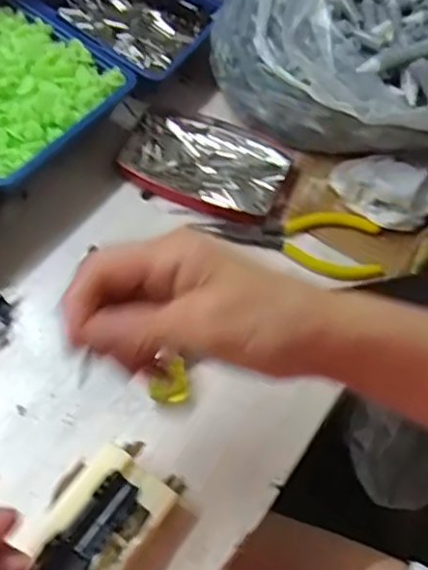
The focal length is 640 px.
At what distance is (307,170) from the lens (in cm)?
49.1

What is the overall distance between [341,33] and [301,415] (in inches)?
9.24

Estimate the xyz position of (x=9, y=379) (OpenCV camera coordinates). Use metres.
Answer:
(-0.122, 0.056, 0.381)

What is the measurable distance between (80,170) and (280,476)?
24.7 cm

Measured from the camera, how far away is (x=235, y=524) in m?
0.357

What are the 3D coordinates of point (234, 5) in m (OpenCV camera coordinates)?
(0.016, -0.213, 0.472)

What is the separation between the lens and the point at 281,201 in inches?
18.47

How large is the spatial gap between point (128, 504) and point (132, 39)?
351 millimetres

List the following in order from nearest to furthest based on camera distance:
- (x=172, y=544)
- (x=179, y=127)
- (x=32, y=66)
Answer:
(x=172, y=544) → (x=32, y=66) → (x=179, y=127)

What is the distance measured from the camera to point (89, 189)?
45.8 cm

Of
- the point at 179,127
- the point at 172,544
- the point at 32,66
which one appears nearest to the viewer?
the point at 172,544

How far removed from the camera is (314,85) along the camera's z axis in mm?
413

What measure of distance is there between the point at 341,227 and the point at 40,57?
9.68 inches

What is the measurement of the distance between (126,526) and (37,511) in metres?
0.049

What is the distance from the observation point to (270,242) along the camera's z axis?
1.471ft

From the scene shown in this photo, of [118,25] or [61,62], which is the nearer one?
[61,62]

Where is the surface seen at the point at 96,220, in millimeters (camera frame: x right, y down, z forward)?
(-84, -46, 451)

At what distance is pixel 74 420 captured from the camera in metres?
0.373

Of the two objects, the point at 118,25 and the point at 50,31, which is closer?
the point at 50,31

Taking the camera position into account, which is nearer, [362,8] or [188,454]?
[188,454]

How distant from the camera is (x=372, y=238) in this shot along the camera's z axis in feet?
1.510

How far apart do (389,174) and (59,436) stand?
0.280m

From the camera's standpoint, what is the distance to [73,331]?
0.265 m
